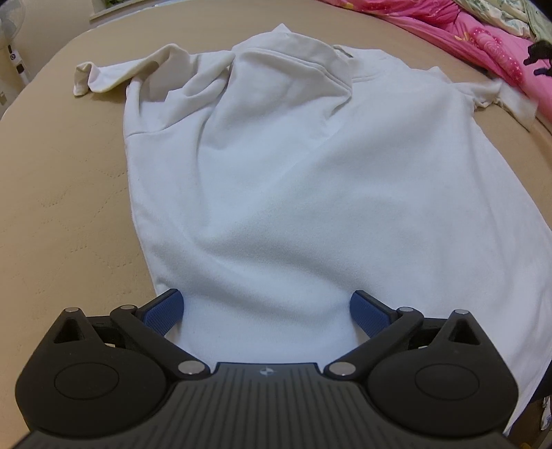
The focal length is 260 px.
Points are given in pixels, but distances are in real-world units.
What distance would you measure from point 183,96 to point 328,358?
0.782ft

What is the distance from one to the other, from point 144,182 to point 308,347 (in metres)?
0.15

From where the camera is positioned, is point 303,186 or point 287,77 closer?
point 303,186

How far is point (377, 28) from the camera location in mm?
562

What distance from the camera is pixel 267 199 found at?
0.16 metres

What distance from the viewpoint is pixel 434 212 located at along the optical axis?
167 mm

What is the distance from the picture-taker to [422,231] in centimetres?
15.7

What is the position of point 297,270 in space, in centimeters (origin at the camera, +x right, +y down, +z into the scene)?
(1.5, 2.4, 14.5)

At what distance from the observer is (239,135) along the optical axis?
20.5 centimetres

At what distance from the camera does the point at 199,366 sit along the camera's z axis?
0.06 metres

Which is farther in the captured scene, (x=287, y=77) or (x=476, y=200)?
(x=287, y=77)

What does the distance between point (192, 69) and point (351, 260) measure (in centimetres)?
26.3

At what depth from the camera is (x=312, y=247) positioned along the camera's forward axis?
148 millimetres

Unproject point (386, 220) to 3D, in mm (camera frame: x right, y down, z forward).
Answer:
(78, -5, 160)

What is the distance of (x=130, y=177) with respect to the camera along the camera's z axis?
16.8 centimetres

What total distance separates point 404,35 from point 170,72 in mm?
787

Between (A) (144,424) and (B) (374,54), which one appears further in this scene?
(B) (374,54)

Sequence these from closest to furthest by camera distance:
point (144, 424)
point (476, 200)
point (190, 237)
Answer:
point (144, 424) → point (190, 237) → point (476, 200)

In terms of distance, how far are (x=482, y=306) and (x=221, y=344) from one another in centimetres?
18.0

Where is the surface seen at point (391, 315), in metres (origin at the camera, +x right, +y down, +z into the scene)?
(0.050, 0.036, 0.093)

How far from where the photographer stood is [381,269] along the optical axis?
145 mm

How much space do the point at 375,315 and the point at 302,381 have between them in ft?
0.20

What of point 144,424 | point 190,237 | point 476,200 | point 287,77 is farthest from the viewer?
point 287,77
